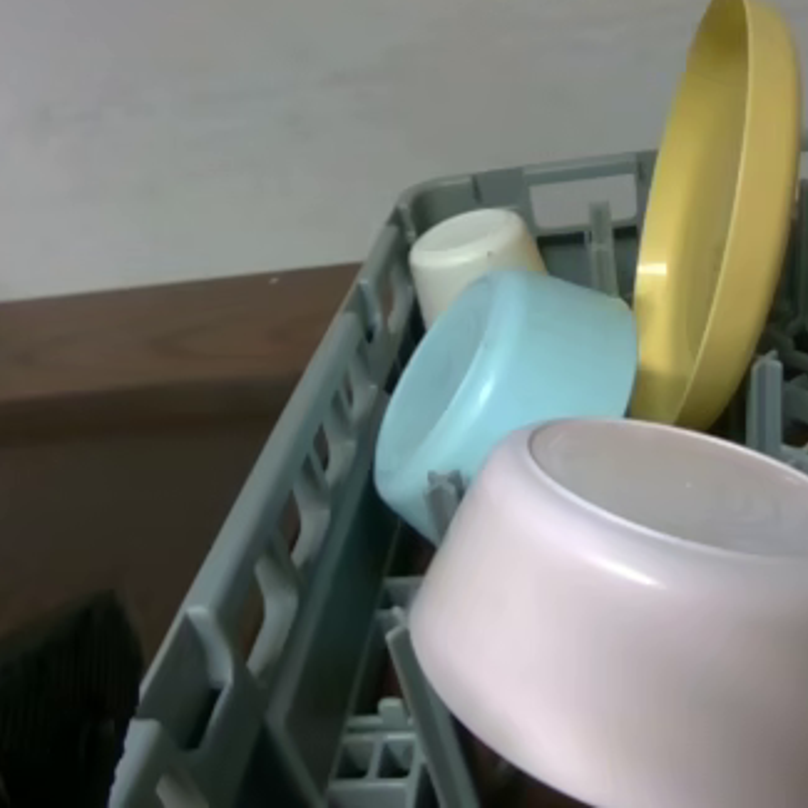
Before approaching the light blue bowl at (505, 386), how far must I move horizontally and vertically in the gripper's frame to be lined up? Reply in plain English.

Move the gripper 0.5 cm to the left and 4.4 cm down.

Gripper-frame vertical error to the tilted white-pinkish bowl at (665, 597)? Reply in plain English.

The gripper should go 3.3 cm down.

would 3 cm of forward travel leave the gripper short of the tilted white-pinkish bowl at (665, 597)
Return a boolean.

True

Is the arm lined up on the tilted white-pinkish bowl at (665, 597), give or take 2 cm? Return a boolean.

False

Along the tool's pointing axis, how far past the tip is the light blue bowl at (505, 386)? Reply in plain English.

15.7 cm in the pointing direction.

